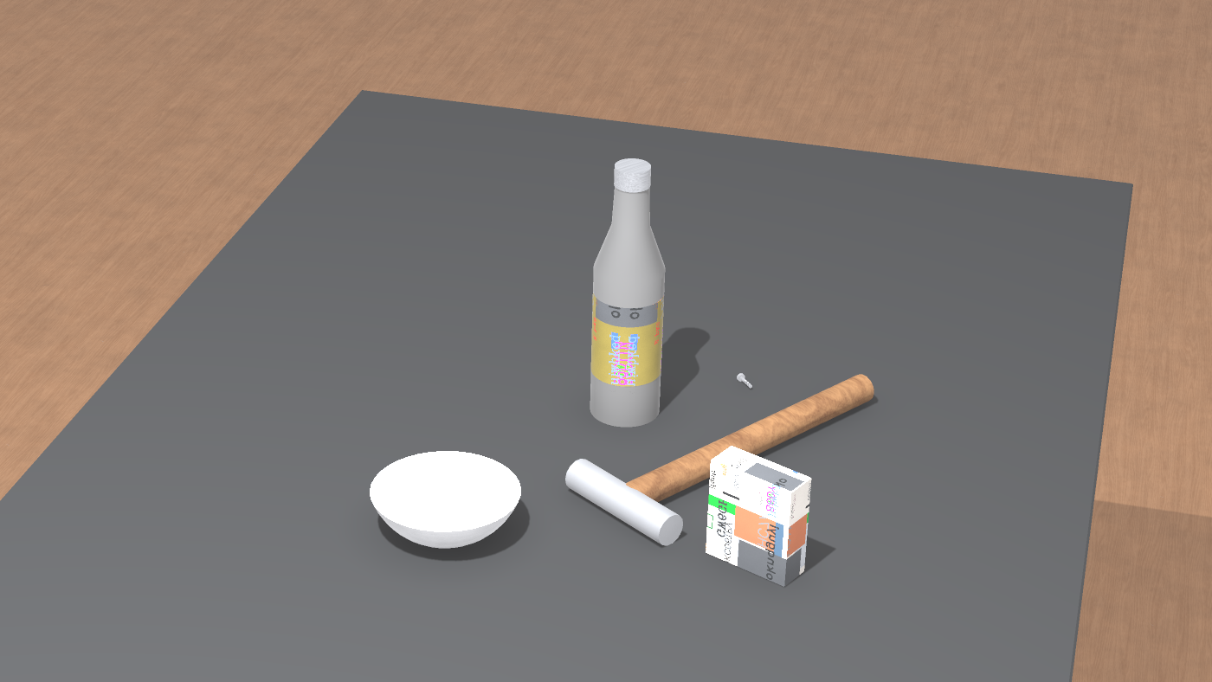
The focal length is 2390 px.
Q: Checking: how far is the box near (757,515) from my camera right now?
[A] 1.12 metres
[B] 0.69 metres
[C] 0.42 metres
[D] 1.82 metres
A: [D] 1.82 metres
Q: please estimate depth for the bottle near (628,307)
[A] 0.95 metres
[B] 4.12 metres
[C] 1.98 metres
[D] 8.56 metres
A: [C] 1.98 metres
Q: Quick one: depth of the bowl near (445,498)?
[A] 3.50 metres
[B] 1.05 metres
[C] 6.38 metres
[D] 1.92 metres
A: [D] 1.92 metres
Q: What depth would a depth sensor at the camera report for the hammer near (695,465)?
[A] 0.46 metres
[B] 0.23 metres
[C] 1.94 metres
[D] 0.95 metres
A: [C] 1.94 metres
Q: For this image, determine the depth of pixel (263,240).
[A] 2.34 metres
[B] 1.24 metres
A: [A] 2.34 metres
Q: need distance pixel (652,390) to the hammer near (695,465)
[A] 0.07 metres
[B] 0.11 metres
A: [B] 0.11 metres
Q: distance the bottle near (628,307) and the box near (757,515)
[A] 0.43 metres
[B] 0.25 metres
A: [B] 0.25 metres
